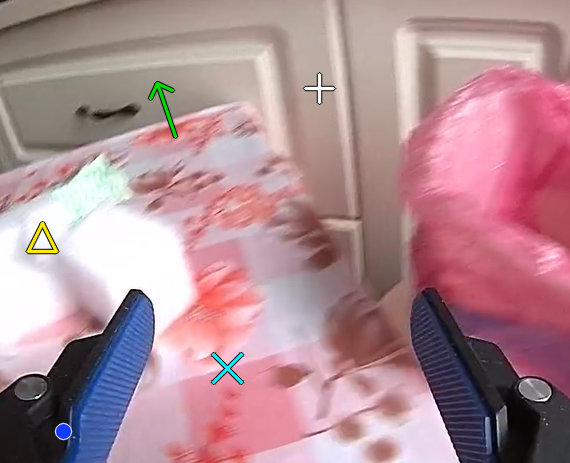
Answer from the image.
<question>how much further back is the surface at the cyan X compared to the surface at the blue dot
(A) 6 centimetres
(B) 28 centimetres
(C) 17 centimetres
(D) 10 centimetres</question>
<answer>(C) 17 centimetres</answer>
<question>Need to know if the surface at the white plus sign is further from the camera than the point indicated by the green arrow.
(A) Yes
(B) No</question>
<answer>(B) No</answer>
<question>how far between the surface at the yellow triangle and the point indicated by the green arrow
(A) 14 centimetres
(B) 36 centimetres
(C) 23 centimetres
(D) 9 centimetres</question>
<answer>(B) 36 centimetres</answer>
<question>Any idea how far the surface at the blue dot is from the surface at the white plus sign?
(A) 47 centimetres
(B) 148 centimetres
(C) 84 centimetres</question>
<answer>(A) 47 centimetres</answer>
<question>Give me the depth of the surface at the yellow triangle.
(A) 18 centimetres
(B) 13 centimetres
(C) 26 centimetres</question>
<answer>(C) 26 centimetres</answer>
